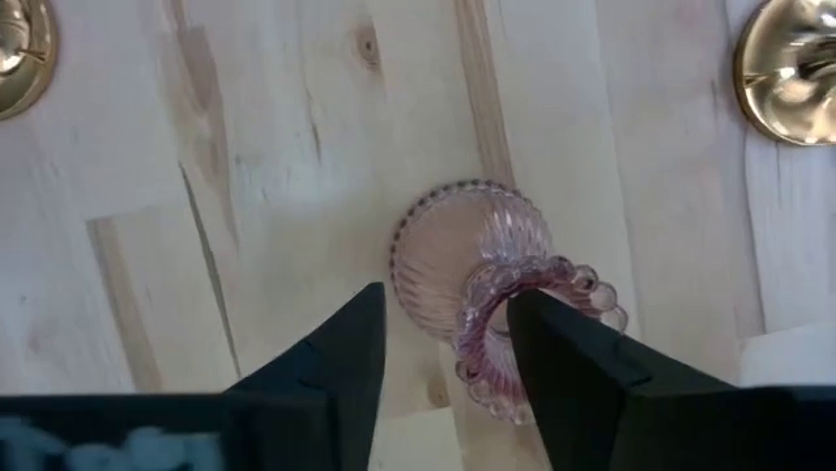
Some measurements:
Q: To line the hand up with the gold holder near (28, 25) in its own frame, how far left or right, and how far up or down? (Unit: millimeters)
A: left 156 mm, up 73 mm
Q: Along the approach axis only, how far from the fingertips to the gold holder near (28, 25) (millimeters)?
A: approximately 79 mm
